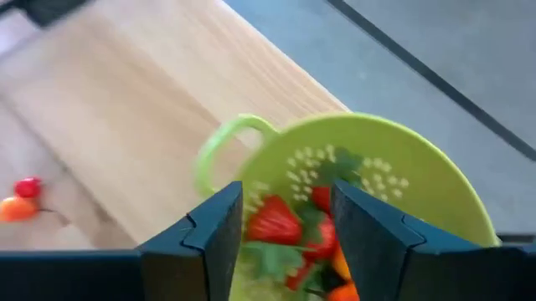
Sideways distance, fingertips to the red ball, in inches? Tell me briefly.
Answer: 11.4 inches left, more or less.
What is the remaining forward travel for the fingers to reach the red ball, in inches? Tell me briefly.
Answer: I'd say 7.2 inches.
